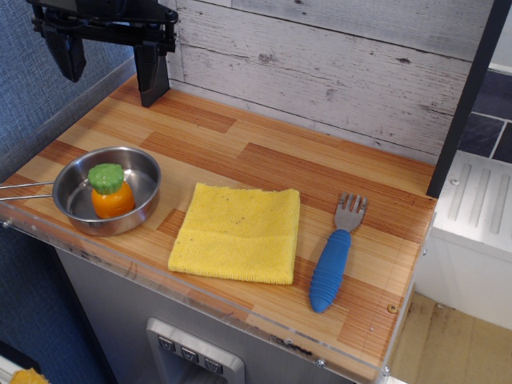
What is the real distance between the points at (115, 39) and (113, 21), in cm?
2.2
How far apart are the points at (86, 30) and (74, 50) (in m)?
0.03
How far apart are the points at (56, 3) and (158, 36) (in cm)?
6.9
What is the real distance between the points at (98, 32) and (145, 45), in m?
0.04
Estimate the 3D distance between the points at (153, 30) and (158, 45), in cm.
1.2
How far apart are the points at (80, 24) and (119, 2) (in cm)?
4.0
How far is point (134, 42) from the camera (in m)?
0.35
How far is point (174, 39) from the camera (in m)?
0.35
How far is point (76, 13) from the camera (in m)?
0.33
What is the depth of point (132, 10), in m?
0.33
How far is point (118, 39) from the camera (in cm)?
34.9
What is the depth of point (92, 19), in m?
0.33
